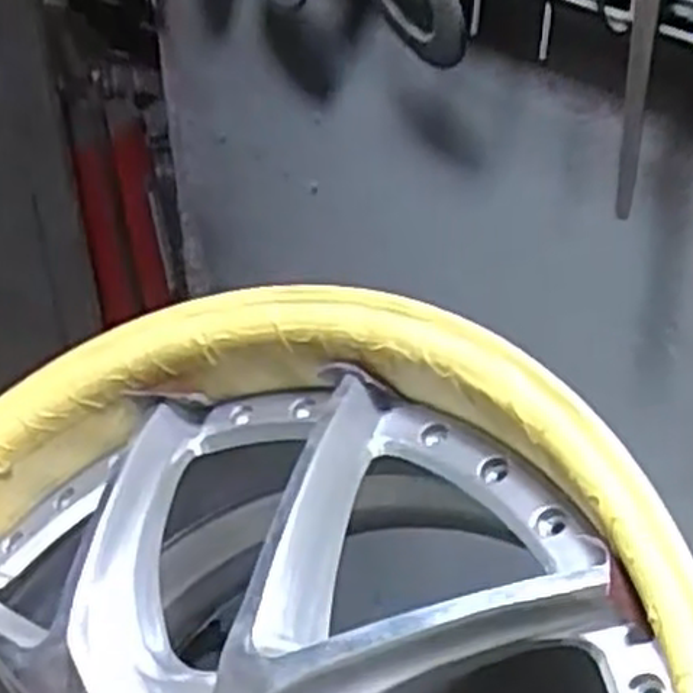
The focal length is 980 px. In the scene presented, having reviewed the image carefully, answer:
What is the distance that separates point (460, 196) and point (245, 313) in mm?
265

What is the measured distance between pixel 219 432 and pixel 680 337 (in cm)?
25.8

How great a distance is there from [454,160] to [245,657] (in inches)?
15.88

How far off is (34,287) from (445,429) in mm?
1181

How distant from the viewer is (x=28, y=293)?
1.52 m

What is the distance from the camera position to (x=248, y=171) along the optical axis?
96.2 centimetres

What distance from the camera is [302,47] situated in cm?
79.6

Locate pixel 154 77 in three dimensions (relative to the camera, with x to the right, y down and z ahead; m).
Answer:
(-0.384, -0.538, 2.211)

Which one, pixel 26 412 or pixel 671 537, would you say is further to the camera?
pixel 26 412

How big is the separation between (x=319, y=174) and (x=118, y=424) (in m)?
0.38

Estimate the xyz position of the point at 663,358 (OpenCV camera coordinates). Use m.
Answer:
(0.185, 0.007, 0.560)

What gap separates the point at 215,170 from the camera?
1.00 metres

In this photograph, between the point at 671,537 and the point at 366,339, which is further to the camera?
the point at 366,339

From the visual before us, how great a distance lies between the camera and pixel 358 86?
2.499 feet

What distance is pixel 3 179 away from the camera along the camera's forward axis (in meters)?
1.49

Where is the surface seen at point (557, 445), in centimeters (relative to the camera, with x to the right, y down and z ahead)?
(7.8, 3.7, 35.3)

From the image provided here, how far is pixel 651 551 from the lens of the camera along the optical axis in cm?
31.1

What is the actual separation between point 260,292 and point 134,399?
3.99 inches

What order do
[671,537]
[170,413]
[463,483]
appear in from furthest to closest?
[170,413]
[463,483]
[671,537]

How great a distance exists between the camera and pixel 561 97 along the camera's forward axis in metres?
0.58

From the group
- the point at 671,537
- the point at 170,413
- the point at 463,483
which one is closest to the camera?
the point at 671,537

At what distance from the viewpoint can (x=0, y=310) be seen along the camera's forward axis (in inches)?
59.46
